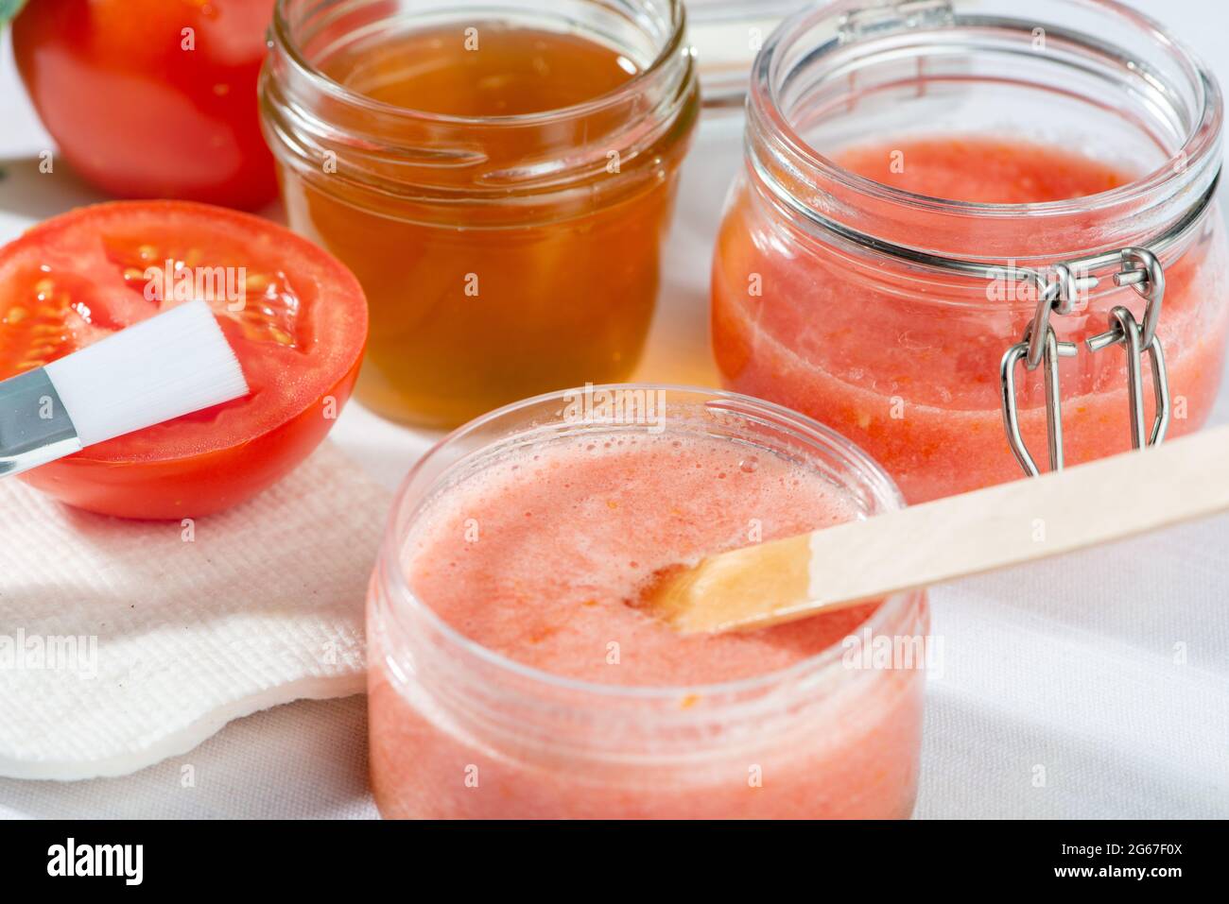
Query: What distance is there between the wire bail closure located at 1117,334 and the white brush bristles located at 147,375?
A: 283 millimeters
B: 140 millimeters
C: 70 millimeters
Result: B
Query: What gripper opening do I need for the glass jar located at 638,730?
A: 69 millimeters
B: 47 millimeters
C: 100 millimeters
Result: A
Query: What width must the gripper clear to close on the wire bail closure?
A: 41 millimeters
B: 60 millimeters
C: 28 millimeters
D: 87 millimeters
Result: C
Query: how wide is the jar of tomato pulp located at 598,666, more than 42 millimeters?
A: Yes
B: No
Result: A
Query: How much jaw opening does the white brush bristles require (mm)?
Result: 14 millimeters.
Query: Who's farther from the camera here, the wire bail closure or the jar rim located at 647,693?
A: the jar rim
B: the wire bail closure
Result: B
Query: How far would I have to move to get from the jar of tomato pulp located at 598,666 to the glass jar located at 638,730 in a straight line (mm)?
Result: 17 millimeters.
